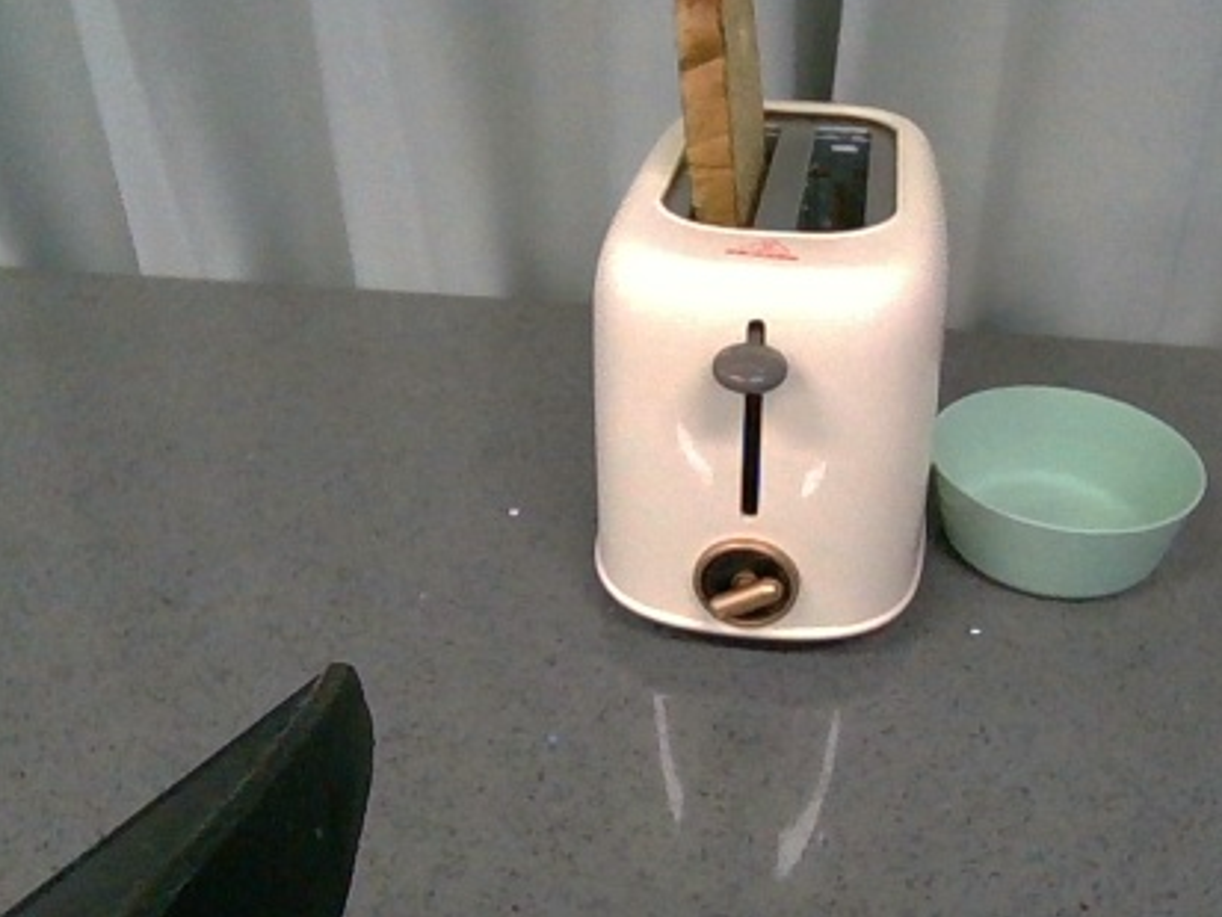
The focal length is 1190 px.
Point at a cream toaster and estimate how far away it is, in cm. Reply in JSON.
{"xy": [767, 353], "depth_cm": 37.4}
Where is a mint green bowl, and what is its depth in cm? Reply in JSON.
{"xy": [1069, 492], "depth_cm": 56.5}
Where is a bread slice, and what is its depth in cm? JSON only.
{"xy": [720, 78], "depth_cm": 41.2}
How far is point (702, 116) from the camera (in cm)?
41.6
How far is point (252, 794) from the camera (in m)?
0.081
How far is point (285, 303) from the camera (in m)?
0.752
